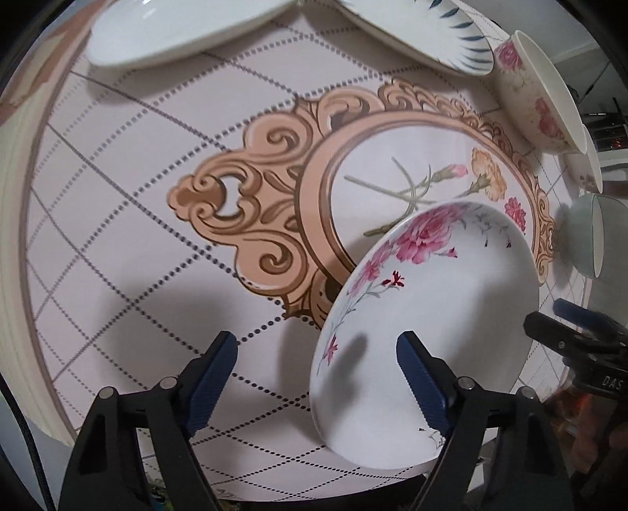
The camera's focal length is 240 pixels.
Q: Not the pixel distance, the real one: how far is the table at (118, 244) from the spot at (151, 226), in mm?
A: 30 mm
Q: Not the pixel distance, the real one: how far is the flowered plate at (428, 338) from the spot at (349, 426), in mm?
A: 84 mm
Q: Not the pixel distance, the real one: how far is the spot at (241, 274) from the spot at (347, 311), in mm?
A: 63 mm
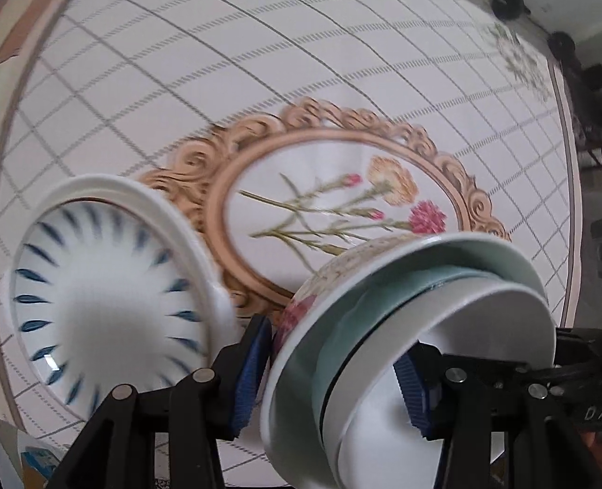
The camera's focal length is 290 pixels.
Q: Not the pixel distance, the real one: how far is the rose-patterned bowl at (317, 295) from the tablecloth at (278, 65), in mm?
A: 227 mm
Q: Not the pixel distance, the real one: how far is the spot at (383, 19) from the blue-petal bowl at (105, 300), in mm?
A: 398 mm
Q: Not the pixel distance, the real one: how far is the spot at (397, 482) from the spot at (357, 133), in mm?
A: 262 mm
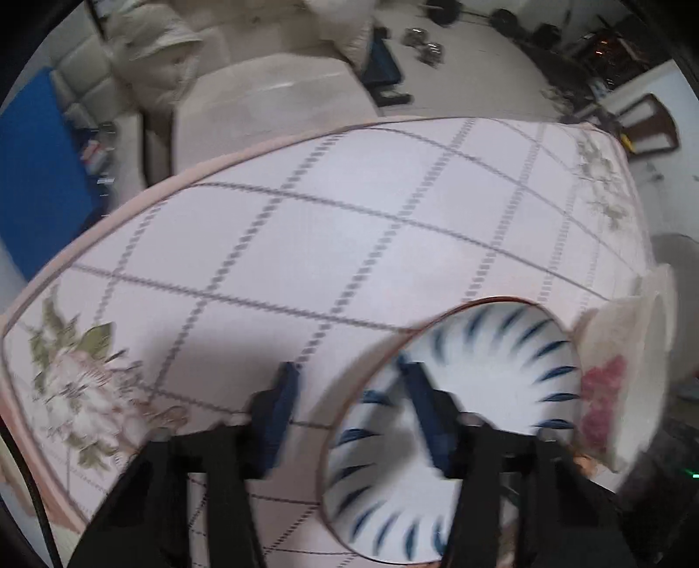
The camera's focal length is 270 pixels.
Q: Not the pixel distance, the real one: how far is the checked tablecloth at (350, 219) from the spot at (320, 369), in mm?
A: 73 mm
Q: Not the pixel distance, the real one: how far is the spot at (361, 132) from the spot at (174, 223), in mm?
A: 110 mm
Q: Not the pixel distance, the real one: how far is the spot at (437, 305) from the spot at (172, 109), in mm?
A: 646 mm
